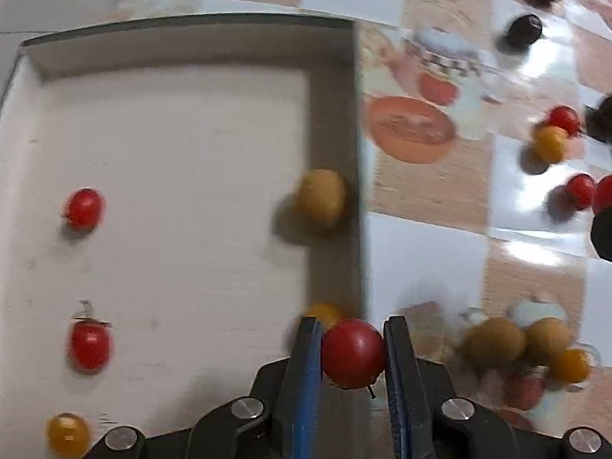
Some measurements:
**Question:** To put the tan fruit located at <320, 199> where the yellow tomato located at <518, 345> is, should it go right or left in the photo?
**Answer:** right

**Question:** Does the width of the tan fruit located at <320, 199> exceed 9 millimetres?
**Answer:** yes

**Question:** In the photo, is the yellow tomato located at <518, 345> right or left of the red cherry tomato located at <351, 353>?
**Answer:** right

**Question:** In the photo, does the tan fruit located at <320, 199> lie right or left of the white tray located at <189, 113>?
**Answer:** right

**Question:** In the photo, compared with the tan fruit located at <320, 199>, is the red cherry tomato located at <351, 353> down or up?
**Answer:** down

**Question:** Is the tan fruit located at <320, 199> supposed to come closer to the camera or go farther from the camera to get to the red cherry tomato located at <351, 353>?
**Answer:** closer

**Question:** Down or up in the picture: which way must the tan fruit located at <320, 199> go to end up at the yellow tomato located at <518, 345>?
**Answer:** down

